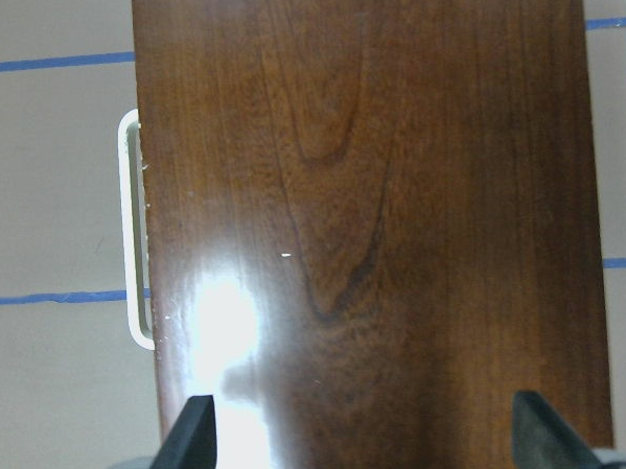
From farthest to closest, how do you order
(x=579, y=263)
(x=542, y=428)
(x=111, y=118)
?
(x=111, y=118) > (x=579, y=263) > (x=542, y=428)

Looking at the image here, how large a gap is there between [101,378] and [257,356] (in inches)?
12.20

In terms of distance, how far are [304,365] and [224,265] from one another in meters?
0.075

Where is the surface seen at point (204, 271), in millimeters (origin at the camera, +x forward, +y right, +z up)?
(288, -63, -21)

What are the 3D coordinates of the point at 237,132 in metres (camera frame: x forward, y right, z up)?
(0.285, -0.044, 0.060)

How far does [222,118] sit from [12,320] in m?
0.384

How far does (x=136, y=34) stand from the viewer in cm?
28.6

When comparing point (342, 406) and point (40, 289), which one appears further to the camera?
point (40, 289)

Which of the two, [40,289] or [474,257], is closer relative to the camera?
[474,257]

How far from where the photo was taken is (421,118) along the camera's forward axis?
0.279m

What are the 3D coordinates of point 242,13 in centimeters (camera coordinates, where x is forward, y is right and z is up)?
(28.3, -4.1, 12.9)

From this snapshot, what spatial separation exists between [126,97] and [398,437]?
1.334 feet

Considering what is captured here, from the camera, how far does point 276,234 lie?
0.935 feet

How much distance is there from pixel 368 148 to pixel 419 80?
0.160ft

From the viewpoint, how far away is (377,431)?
0.285 metres

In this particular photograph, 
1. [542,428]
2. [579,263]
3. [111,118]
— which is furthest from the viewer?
[111,118]

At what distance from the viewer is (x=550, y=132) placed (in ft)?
0.901

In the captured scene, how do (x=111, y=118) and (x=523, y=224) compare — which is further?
(x=111, y=118)

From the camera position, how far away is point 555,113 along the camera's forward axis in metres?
0.274

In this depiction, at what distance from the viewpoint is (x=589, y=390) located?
0.277 m

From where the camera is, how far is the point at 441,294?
0.281m

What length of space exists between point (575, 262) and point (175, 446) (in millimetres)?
243

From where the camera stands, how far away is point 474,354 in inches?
11.04
